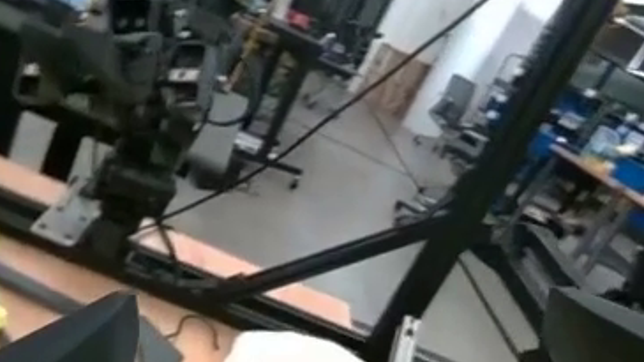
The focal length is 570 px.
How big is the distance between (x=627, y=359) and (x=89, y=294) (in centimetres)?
61.2

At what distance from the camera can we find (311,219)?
12.367ft

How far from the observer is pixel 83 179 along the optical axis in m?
0.767

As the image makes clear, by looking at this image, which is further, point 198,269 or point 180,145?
point 198,269

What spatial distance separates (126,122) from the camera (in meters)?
0.495

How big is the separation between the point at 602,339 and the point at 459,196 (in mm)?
575

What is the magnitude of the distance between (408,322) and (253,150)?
131.00 inches

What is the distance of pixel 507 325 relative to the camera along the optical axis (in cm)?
375.6

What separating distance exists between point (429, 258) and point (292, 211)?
10.123ft

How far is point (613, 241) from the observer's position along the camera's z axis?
5114 millimetres

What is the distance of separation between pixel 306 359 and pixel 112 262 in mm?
288

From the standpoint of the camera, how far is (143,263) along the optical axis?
2.246 feet

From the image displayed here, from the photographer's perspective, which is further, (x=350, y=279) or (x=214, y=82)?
(x=350, y=279)

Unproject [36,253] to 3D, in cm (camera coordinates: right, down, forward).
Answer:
(-32.7, 8.2, 62.7)

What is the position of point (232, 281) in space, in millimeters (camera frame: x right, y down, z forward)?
(-109, 121, 678)

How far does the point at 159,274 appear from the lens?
2.209ft

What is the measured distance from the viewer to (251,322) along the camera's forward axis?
692 millimetres

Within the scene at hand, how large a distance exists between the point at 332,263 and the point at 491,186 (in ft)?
0.652

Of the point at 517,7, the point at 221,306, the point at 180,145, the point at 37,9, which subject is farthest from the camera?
the point at 517,7

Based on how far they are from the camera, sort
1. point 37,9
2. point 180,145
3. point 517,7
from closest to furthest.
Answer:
point 180,145
point 37,9
point 517,7

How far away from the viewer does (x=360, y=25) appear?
5357 millimetres

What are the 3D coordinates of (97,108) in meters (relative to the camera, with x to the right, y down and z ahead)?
(-0.196, -0.063, 0.488)
